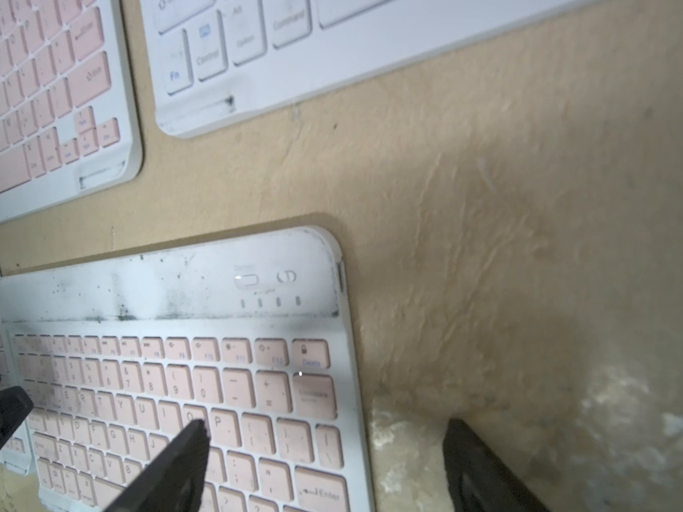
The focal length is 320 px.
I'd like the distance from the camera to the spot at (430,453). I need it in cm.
10cm

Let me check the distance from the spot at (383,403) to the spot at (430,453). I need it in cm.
2cm

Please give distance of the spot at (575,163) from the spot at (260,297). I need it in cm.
10cm

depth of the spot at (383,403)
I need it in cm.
11cm

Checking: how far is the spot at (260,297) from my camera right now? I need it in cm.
12cm

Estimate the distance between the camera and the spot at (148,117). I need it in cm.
14cm

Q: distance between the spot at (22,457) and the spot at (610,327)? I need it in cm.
36cm

